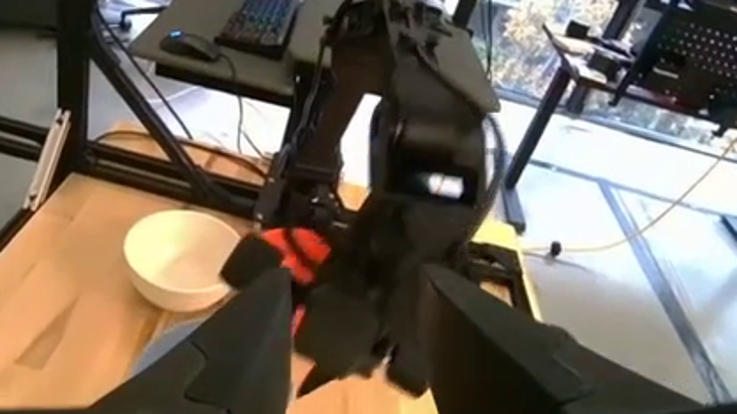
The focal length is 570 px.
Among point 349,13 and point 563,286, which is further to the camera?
point 563,286

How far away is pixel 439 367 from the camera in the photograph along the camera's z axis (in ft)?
0.313

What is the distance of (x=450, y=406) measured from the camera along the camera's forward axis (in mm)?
91

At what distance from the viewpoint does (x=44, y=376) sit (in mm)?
588

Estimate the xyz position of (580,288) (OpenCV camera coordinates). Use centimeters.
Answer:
(91.5, 35.1, 262.5)

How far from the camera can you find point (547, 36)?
2.923 metres

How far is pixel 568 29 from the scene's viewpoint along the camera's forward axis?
297.4 cm

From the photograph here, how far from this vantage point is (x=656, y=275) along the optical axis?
2.910 metres

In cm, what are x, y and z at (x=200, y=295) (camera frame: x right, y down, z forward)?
(-20.1, 10.4, 66.7)

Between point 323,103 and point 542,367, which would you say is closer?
point 542,367

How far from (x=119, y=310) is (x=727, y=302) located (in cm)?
299.8

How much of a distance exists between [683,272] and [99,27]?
9.914ft

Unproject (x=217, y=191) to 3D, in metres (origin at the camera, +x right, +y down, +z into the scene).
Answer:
(-0.240, -0.026, 0.887)

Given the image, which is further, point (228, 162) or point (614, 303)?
point (614, 303)

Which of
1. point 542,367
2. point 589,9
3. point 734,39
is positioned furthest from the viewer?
point 589,9

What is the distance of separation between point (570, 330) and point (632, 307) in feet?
1.443

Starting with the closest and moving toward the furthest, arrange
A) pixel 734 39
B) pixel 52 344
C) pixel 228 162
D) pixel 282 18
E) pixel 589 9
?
pixel 52 344, pixel 228 162, pixel 282 18, pixel 734 39, pixel 589 9

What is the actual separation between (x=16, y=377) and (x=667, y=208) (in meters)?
3.609

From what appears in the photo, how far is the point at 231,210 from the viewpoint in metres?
0.901

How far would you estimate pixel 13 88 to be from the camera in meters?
2.469

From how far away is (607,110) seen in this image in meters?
4.288

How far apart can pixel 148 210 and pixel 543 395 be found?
0.868 metres

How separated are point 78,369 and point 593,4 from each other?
4.129m
